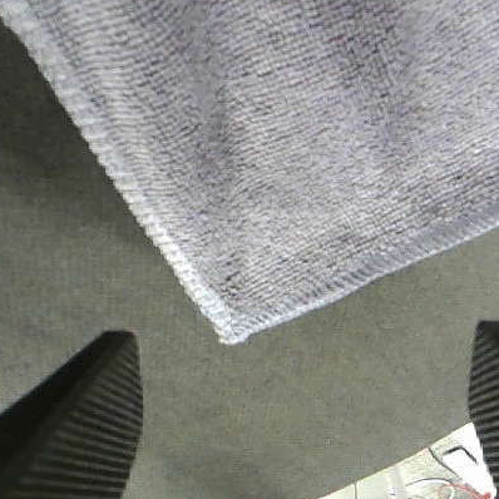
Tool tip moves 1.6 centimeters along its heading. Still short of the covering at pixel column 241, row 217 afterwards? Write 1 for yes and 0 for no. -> 1
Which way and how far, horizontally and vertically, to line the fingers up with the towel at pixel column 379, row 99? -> The move is 2 centimeters to the right and 5 centimeters up.
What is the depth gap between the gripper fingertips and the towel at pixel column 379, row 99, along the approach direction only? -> Close to 3 centimeters.
